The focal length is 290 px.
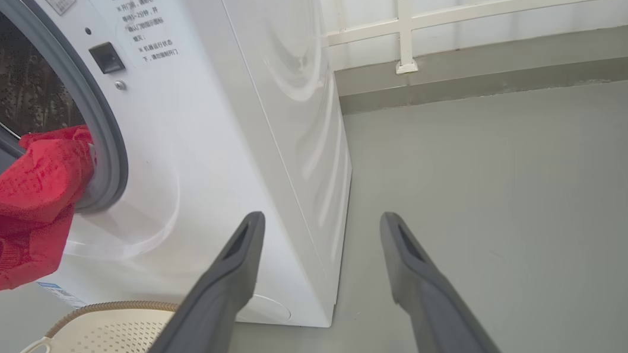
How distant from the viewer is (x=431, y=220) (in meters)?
0.560

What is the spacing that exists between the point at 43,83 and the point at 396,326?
68.7 cm

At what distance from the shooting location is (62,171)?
304 mm

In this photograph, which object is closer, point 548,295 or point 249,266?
point 249,266

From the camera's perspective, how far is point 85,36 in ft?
0.681

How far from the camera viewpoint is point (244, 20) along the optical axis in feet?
0.755

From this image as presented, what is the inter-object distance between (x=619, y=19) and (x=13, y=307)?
6.020ft

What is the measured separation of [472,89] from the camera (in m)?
0.841

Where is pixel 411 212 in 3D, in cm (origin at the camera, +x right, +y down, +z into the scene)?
(19.6, 7.4, 58.7)

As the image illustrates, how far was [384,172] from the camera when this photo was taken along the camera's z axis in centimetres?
70.1

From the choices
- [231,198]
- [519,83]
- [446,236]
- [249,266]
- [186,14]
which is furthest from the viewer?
[519,83]

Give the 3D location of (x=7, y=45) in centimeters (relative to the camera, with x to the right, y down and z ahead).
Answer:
(-46.6, -19.9, 41.1)

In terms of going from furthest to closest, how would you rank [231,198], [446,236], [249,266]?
[446,236] > [231,198] > [249,266]

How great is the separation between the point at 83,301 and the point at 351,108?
82.3 centimetres

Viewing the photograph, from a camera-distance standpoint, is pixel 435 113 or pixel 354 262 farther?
pixel 435 113

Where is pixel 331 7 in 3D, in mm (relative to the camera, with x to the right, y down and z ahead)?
(52, -507, 856)

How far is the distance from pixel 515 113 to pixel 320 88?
61.0cm

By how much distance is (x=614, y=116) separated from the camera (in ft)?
2.140

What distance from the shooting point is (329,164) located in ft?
1.546

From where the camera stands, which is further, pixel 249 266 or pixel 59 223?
pixel 59 223

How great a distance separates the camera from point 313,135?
0.399 meters

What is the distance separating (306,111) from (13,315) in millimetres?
850

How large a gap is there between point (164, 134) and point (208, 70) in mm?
79
